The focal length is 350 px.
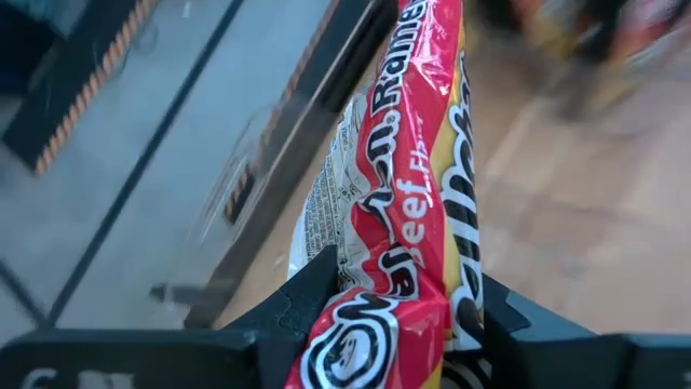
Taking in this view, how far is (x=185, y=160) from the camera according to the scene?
1438 mm

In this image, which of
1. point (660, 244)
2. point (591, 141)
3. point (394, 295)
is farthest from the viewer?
point (591, 141)

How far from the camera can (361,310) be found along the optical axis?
0.061 meters

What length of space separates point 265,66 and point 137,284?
1.010 m

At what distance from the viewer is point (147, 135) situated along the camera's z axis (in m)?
1.544

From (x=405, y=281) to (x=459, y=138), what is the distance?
0.034 m

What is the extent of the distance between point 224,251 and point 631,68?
38.2 cm

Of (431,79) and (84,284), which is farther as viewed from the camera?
(84,284)

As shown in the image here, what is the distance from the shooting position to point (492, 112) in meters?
0.296

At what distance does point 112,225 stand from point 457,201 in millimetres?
1759

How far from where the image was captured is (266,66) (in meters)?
1.426

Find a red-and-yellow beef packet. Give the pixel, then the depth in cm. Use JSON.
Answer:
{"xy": [416, 233], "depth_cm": 6.8}

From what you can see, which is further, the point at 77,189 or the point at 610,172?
the point at 77,189

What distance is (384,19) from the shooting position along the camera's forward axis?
0.336 m

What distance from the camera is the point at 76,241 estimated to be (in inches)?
60.79

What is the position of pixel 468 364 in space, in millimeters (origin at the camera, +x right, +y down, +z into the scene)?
(24, 33, 69)

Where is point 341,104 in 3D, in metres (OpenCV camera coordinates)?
(-0.006, -0.090, 0.335)

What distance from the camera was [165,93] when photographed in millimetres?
1568
